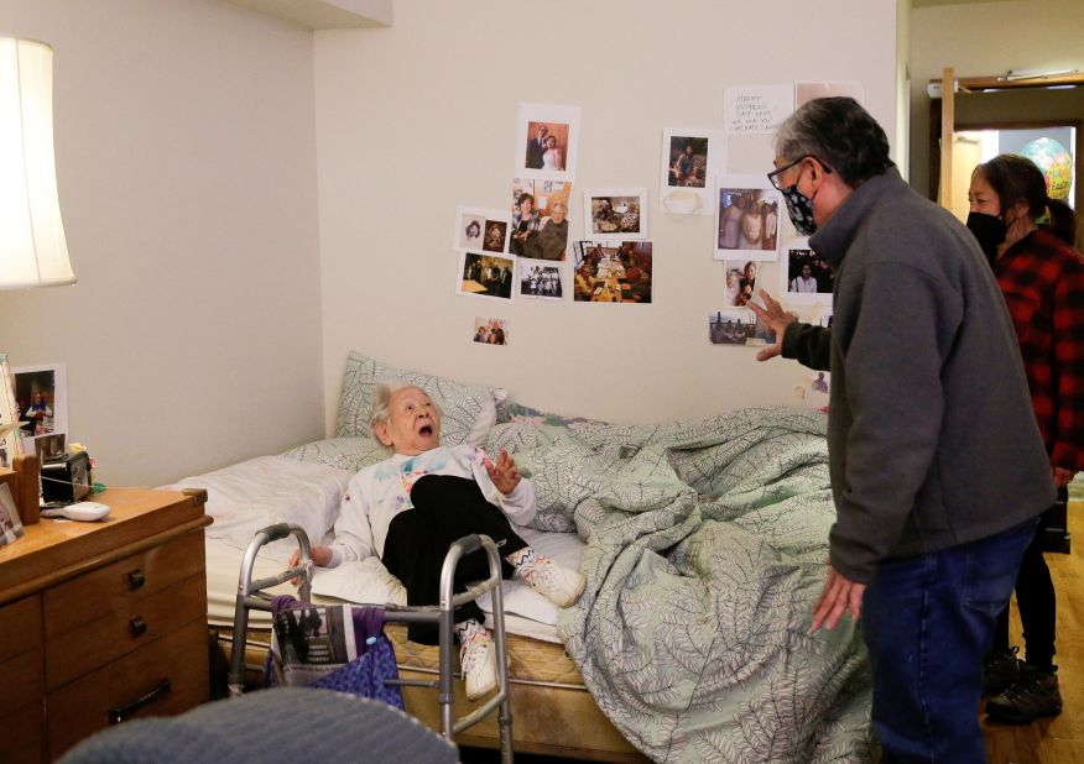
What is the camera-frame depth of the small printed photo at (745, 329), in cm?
357.2
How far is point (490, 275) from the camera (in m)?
3.78
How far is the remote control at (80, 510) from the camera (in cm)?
197.8
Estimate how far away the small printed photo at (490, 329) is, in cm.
379.5
